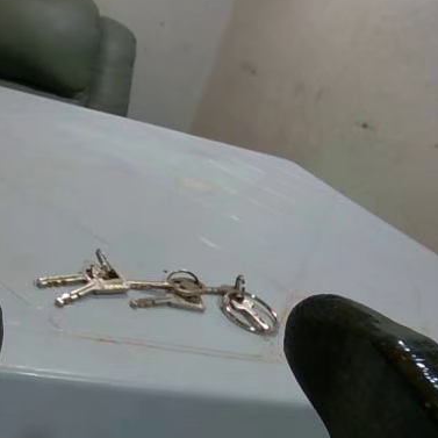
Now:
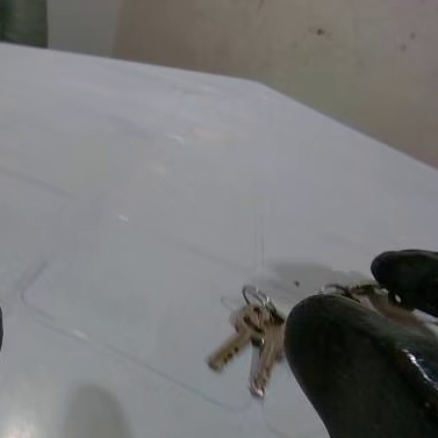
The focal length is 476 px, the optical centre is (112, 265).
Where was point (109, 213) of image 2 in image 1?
[45, 207]
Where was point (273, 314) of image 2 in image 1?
[112, 277]
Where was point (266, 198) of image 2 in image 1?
[198, 228]
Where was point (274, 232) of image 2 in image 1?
[178, 246]
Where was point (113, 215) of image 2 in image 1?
[46, 209]
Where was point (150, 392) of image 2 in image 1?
out of view
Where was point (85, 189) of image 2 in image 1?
[39, 193]
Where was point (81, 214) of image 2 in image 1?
[21, 203]
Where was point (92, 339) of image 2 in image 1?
out of view
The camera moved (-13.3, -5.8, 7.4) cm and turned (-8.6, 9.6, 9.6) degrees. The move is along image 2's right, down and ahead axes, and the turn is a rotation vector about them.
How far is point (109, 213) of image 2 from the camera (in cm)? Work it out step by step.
In image 1: (45, 207)
Lens distortion: small
Corrected for the turn = (45, 207) rotated by (8.6, -9.6, -9.6) degrees = (-58, 149)
Disparity in x = -58 − 109 = -167 px
Pixels from centre = -58 − 112 = -170 px
Depth = (focal length × move right − pixels from centre × move ahead) / disparity = (476 × (-13.3) − (-170) × 7.4) / (-167) = (-6330.8 − (-1258)) / (-167) = -5072.8 / (-167) = 30.4 cm
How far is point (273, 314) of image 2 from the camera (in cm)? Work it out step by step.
In image 1: (112, 277)
Lens distortion: small
Corrected for the turn = (112, 277) rotated by (8.6, -9.6, -9.6) degrees = (27, 212)
Disparity in x = 27 − 273 = -246 px
Pixels from centre = 27 − 112 = -85 px
Depth = (focal length × move right − pixels from centre × move ahead) / disparity = (476 × (-13.3) − (-85) × 7.4) / (-246) = (-6330.8 − (-629)) / (-246) = -5701.8 / (-246) = 23.2 cm
